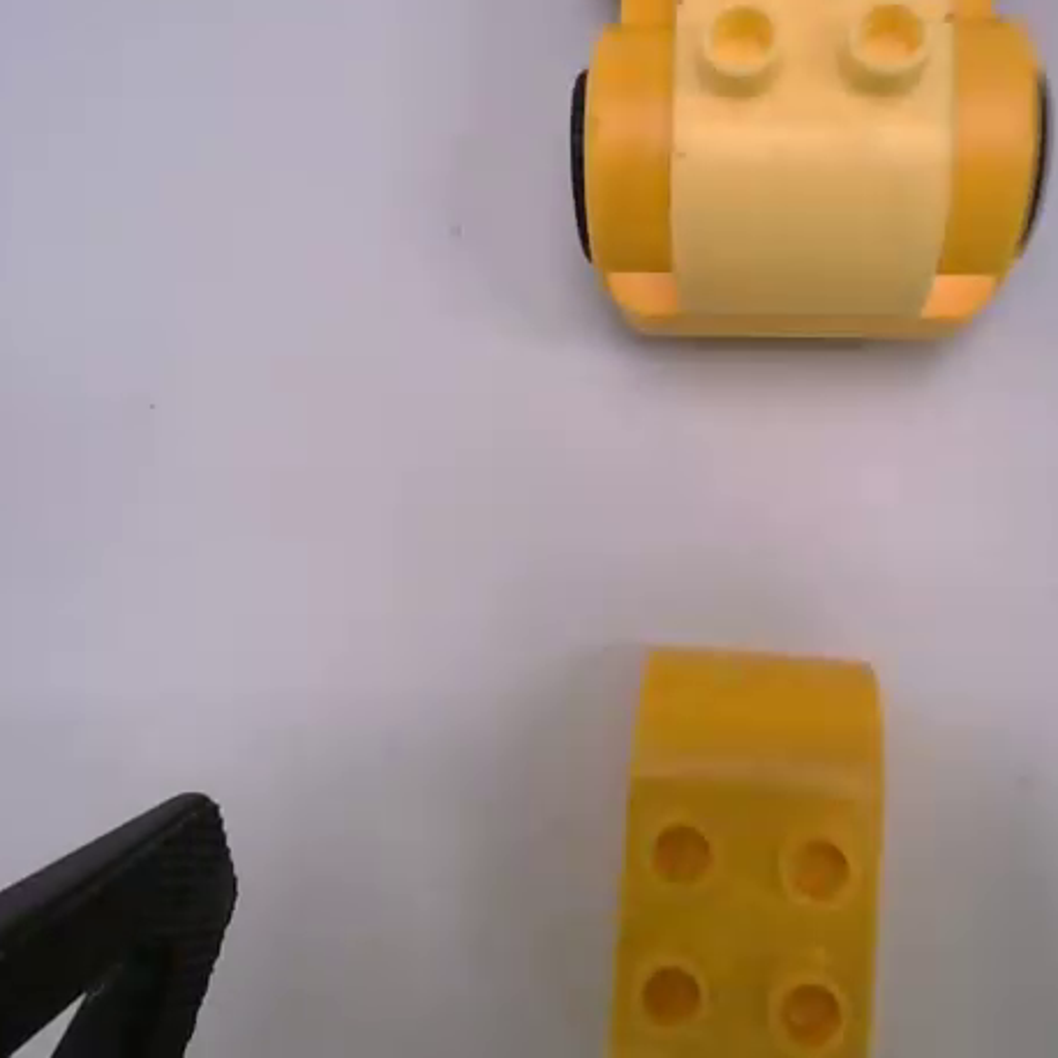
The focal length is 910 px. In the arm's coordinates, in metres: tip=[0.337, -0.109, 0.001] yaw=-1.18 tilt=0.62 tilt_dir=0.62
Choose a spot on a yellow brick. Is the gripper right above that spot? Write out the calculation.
Yellow brick: at (754, 862)
Going straight down, the gripper lands at: (680, 818)
Offset right in the image ≈ 0.009 m
Offset up in the image ≈ -0.005 m
Image right, in the arm's axes = (cos(yaw), sin(yaw)) = (cos(-1.18), sin(-1.18)) = (0.381, -0.925)
Image up, in the arm's axes = (-sin(yaw), cos(yaw)) = (0.925, 0.381)
Move = offset right × image right + offset up × image up = 0.009 × (0.381, -0.925) + (-0.005) × (0.925, 0.381) = (-0.001, -0.010) m
New position = tip + move = (0.337, -0.109) + (-0.001, -0.010) = (0.336, -0.119) m
Length of the move = √((-0.001)² + (-0.010)²) = 0.010 m
Lined up (within 0.02 m)? 0.010 < 0.02, so yes
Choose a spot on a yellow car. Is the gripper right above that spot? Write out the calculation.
Yellow car: at (807, 192)
Going straight down, the gripper lands at: (680, 818)
Offset right in the image ≈ 0.017 m
Offset up in the image ≈ 0.072 m
Image right, in the arm's axes = (cos(yaw), sin(yaw)) = (cos(-1.18), sin(-1.18)) = (0.381, -0.925)
Image up, in the arm's axes = (-sin(yaw), cos(yaw)) = (0.925, 0.381)
Move = offset right × image right + offset up × image up = 0.017 × (0.381, -0.925) + 0.072 × (0.925, 0.381) = (0.073, 0.012) m
New position = tip + move = (0.337, -0.109) + (0.073, 0.012) = (0.410, -0.097) m
Length of the move = √(0.073² + 0.012²) = 0.074 m
Lined up (within 0.02 m)? 0.074 ≥ 0.02, so no
